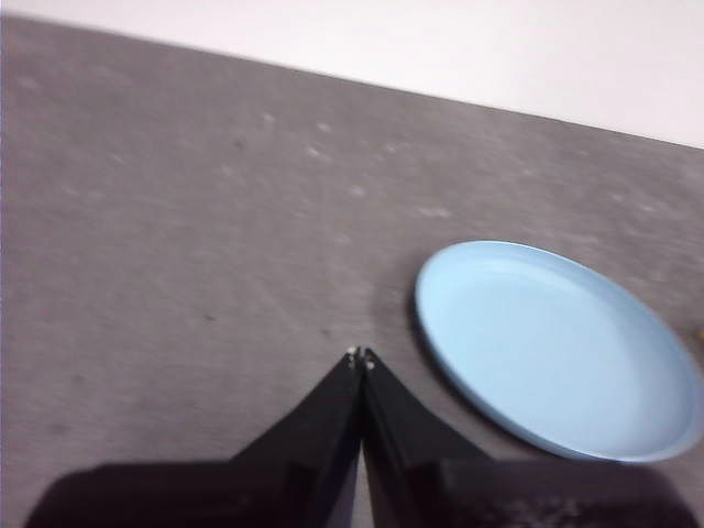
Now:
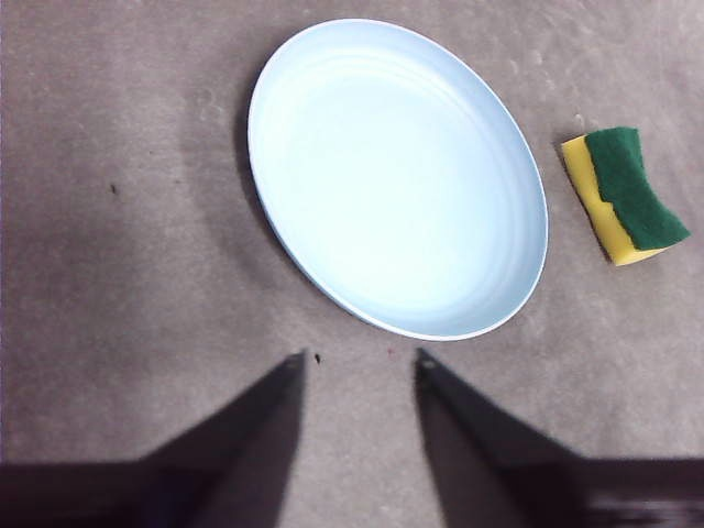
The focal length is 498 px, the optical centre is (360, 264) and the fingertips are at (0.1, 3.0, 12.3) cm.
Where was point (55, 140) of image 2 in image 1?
[293, 303]
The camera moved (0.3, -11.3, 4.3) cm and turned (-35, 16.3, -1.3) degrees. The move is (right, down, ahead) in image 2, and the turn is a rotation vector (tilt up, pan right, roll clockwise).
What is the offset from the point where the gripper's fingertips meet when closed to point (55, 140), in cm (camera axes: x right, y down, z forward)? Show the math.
Same point in image 1: (293, 303)
Lens distortion: small
Without the rotation = (293, 303) rotated by (35, -16.3, 1.3) degrees = (111, -49)
Parallax in y = -49 - 140 = -189 px
Pixels from centre = -49 - 264 = -313 px
Depth = (focal length * move down - pixels from centre * move ahead) / parallax = (498 * (-11.3) - (-313) * 4.3) / (-189) = (-5627.4 - (-1345.9)) / (-189) = -4281.5 / (-189) = 22.7 cm
Right of the camera = (x - centre x) * depth / focal length = (55 - 360) * 22.7 / 498 = -13.9 cm
Down from the camera = (y - centre y) * depth / focal length = (140 - 264) * 22.7 / 498 = -5.7 cm
From the fingertips = (right, down, depth) - fingertips = (-13.9, -5.7, 22.7) - (0.1, 3.0, 12.3) = (-14.0, -8.7, 10.4) cm
Would the fingertips close on that exact spot? no
